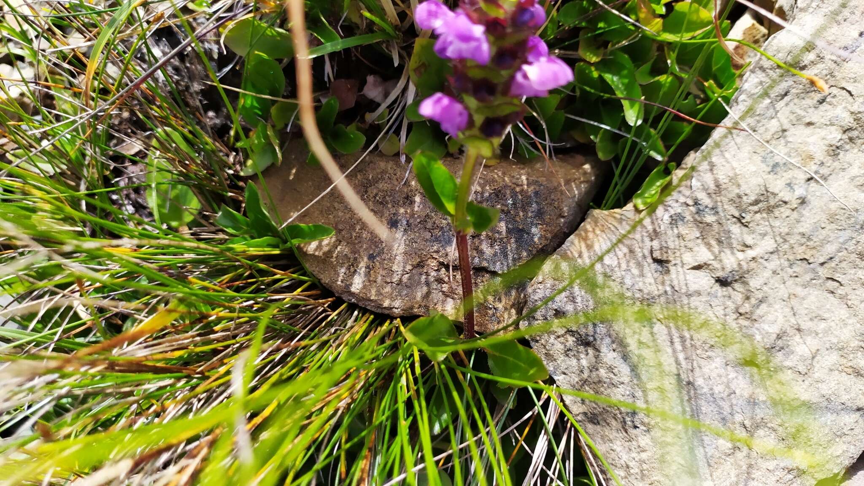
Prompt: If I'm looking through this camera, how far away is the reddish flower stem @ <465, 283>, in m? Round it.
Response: 0.16 m, roughly.

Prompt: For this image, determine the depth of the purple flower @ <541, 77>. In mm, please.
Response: 114 mm from the camera.

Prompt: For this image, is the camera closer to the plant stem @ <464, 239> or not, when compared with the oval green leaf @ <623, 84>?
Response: yes

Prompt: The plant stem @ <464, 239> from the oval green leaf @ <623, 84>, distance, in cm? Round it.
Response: Estimated: 8 cm.

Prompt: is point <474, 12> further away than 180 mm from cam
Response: no

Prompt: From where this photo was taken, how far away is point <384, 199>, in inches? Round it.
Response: 8 in.

